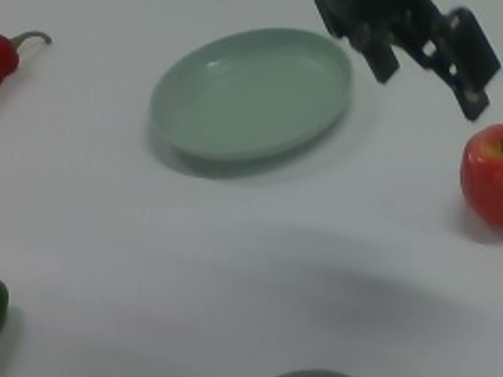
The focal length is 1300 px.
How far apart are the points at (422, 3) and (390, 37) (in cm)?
3.8
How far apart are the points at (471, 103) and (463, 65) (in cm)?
5.9
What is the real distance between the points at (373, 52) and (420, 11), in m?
0.11
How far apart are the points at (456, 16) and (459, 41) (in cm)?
1.7
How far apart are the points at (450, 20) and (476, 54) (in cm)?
3.2
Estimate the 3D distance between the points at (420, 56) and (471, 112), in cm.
6.5
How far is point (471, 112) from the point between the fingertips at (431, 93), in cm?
5.1
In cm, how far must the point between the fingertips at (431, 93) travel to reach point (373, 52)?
5.3
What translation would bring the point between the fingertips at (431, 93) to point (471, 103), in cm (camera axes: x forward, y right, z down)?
-4.9, 2.7, 0.5
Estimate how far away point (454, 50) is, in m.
0.86
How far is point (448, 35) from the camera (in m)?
0.86
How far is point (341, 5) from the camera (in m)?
0.87
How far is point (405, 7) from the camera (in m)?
0.87
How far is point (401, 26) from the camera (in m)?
0.89
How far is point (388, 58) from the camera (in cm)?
99.3
